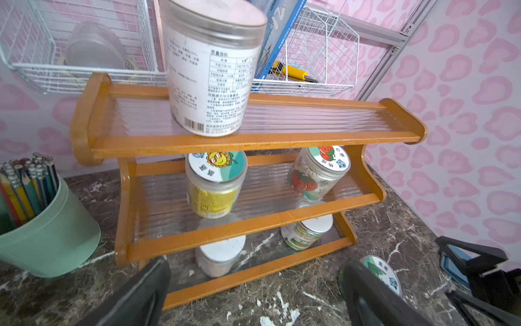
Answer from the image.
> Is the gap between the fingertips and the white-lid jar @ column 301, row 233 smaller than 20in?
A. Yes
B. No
A
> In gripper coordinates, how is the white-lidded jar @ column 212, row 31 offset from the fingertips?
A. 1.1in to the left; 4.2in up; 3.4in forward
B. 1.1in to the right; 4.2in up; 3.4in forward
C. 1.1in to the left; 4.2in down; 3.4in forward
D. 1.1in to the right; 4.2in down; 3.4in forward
A
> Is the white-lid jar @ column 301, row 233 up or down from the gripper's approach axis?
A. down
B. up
A
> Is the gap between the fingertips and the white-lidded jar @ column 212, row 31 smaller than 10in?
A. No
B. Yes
B
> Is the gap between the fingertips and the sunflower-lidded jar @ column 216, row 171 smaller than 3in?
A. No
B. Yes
A
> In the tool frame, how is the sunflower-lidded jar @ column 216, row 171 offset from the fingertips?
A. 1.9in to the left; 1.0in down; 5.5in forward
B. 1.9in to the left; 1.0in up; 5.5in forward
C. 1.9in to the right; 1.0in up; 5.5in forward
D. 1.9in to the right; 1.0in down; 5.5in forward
A
